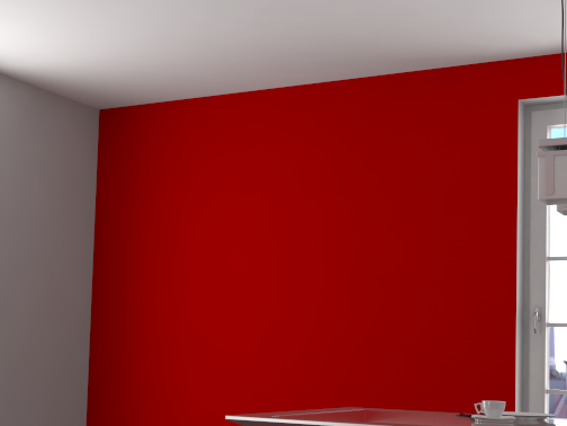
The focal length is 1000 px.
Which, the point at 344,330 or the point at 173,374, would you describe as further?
the point at 173,374

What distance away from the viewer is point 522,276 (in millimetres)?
4737

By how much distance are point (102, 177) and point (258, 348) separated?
1463mm

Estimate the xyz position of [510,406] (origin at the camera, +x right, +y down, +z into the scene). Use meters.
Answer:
(1.04, 0.89, 4.57)

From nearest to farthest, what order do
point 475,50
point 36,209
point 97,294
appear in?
point 475,50 < point 36,209 < point 97,294

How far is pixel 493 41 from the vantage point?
4.56 metres

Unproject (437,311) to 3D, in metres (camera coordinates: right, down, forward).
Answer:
(0.74, 0.48, 4.80)

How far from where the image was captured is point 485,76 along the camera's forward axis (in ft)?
16.0

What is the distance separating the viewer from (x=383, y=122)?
16.7 feet

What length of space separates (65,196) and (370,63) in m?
1.91

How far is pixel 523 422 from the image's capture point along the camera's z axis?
2726mm

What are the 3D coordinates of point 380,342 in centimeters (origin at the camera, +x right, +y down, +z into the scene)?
(48, 64, 492)

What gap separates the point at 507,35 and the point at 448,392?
5.44 ft

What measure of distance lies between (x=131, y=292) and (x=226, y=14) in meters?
2.00

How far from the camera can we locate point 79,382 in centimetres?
567

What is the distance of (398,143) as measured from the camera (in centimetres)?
503

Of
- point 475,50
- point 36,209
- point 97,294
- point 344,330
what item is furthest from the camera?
point 97,294

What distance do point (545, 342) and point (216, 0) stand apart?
215 cm

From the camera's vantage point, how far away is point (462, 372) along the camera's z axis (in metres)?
4.70

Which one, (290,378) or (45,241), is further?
(45,241)

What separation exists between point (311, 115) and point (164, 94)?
0.87 metres

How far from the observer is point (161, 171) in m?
5.69

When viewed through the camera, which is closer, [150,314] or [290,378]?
[290,378]
